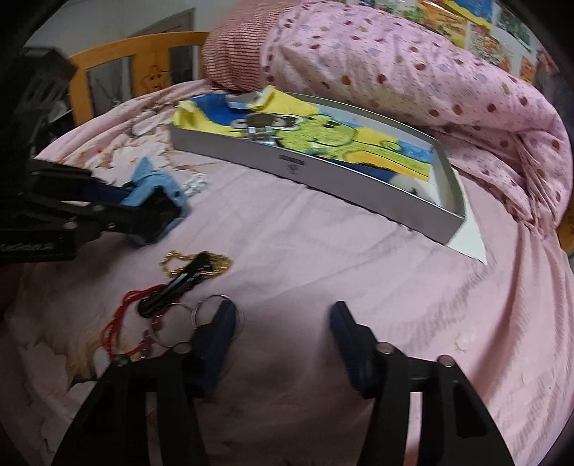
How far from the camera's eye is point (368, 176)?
0.515ft

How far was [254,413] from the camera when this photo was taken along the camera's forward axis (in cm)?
8.0

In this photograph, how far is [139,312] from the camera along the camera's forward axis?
105 mm

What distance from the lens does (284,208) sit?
17.2 centimetres

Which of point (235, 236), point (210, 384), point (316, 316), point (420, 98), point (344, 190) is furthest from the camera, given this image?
point (420, 98)

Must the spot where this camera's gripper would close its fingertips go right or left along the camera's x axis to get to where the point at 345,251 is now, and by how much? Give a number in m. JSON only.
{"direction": "right", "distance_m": 0.042}

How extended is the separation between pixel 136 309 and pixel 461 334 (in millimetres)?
211

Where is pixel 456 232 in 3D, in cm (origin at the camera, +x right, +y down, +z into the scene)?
(15.1, -1.5, 14.9)

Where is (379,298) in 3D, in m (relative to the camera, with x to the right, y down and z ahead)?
(0.059, 0.030, 0.125)

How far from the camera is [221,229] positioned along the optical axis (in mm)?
153

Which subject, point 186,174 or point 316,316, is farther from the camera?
point 186,174

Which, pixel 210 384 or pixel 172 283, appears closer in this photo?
pixel 210 384

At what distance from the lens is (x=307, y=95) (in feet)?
1.163

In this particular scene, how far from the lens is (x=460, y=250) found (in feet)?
0.525

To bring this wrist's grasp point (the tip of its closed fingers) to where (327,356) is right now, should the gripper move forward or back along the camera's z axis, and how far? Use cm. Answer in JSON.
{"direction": "back", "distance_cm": 2.8}

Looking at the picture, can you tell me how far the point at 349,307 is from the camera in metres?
0.120

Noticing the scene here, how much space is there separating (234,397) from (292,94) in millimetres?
450

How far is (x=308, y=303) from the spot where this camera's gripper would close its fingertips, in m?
0.017

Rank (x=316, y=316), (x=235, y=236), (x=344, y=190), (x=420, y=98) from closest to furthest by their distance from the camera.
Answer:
1. (x=316, y=316)
2. (x=235, y=236)
3. (x=344, y=190)
4. (x=420, y=98)

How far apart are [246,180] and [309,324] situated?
14.0cm

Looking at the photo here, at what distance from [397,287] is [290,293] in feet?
0.233

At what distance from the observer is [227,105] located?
29.9 centimetres

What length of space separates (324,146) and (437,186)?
160 mm

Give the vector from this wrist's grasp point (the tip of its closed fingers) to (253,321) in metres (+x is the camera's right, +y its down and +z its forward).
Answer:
(-0.017, 0.002, -0.017)

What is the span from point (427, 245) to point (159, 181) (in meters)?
0.213

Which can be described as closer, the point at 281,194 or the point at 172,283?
the point at 172,283

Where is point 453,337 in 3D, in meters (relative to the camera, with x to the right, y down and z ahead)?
(0.113, 0.058, 0.105)
